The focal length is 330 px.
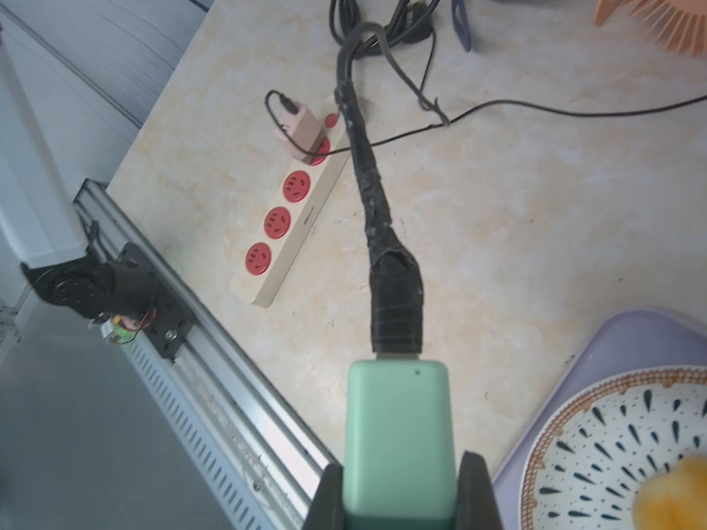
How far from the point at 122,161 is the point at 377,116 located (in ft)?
1.60

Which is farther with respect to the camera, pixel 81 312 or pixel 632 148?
pixel 81 312

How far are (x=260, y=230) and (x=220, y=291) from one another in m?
0.10

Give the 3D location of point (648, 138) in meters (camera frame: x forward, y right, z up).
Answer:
(0.271, 0.243, 0.097)

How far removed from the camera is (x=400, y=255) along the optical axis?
0.09 meters

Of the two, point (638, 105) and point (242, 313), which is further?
point (242, 313)

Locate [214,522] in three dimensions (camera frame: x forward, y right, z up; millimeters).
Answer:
(359, -157, -273)

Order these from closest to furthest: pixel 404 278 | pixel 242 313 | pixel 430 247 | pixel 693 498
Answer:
pixel 404 278, pixel 693 498, pixel 430 247, pixel 242 313

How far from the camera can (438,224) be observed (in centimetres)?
32.8

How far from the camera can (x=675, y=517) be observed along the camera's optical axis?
7.50 inches

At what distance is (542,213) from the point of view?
29.1 cm

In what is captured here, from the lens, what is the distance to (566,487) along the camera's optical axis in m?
0.23

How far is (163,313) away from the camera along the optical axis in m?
0.45

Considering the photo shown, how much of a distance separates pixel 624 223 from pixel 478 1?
0.877 feet

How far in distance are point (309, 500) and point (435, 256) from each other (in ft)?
0.85

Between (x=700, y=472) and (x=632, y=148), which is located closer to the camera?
(x=700, y=472)

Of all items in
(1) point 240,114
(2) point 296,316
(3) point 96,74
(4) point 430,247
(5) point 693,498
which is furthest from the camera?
(3) point 96,74

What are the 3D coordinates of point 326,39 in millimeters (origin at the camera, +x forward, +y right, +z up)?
(449, -35, 278)

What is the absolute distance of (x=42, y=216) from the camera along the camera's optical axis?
12.84 inches

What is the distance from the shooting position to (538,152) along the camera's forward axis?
0.30 metres

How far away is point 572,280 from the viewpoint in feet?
0.89

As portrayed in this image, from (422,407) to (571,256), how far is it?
0.869ft
